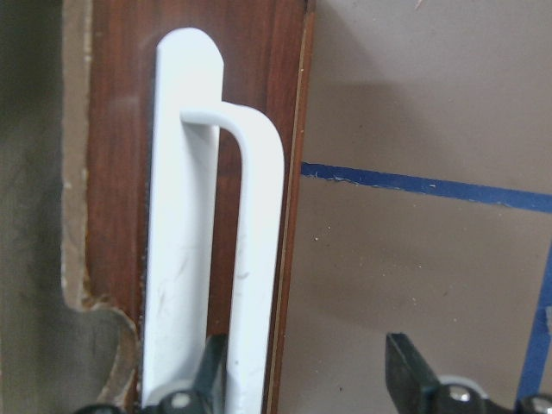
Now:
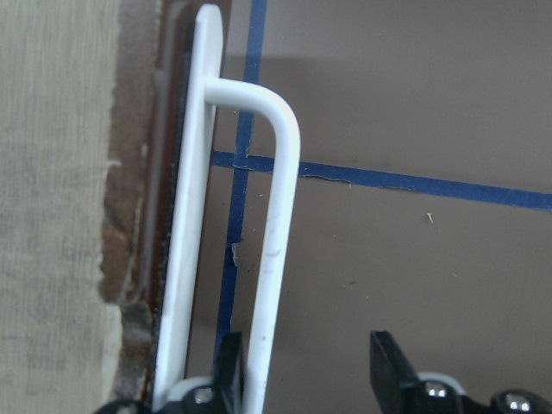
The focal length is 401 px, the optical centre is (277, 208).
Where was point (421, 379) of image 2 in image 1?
on the gripper
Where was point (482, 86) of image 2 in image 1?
out of view
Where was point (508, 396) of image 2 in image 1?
on the gripper
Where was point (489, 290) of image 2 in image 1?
out of view
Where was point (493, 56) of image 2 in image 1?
out of view
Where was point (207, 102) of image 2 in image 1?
moved
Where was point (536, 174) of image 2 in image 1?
out of view
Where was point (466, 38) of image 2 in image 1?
out of view
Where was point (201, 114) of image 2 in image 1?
moved
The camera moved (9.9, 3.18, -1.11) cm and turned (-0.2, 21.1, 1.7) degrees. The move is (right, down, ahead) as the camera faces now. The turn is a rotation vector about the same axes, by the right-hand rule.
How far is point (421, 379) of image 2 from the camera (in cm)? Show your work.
Same point in image 1: it moves with the camera, so can't triangulate
Depth ~ 11.9 cm
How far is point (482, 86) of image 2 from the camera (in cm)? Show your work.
Same point in image 1: out of view, so can't triangulate
Depth ~ 23.0 cm
